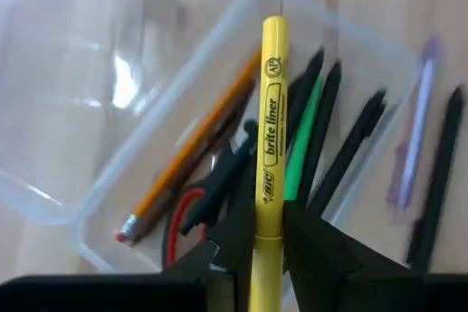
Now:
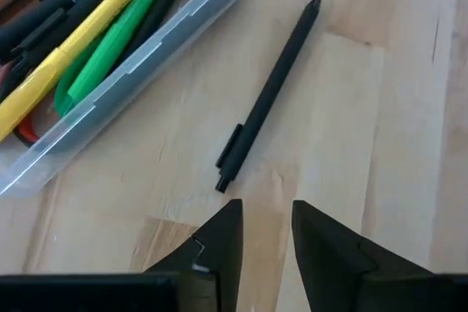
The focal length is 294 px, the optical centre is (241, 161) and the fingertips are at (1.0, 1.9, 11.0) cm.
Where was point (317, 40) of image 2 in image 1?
[463, 134]
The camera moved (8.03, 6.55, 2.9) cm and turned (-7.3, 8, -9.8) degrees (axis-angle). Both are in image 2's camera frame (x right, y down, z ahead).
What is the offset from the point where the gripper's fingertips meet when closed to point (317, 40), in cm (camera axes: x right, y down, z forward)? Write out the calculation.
In image 1: (463, 134)
Lens distortion: small
Corrected for the turn = (463, 134) rotated by (7.3, -8, 9.8) degrees = (411, 132)
Shift in x = 411 - 317 = 94 px
Pixels from centre = 411 - 241 = 170 px
Depth = (focal length * move right - pixels from centre * move ahead) / shift = (294 * 8.03 - 170 * 2.9) / 94 = (2360.82 - 493) / 94 = 1867.82 / 94 = 19.9 cm
Right of the camera = (x - centre x) * depth / focal length = (317 - 241) * 19.9 / 294 = 5.1 cm
Down from the camera = (y - centre y) * depth / focal length = (40 - 161) * 19.9 / 294 = -8.2 cm
Offset = (right, down, depth) - fingertips = (5.1, -8.2, 19.9) - (1.0, 1.9, 11.0) = (4.1, -10.1, 8.9) cm
Between the fingers? no
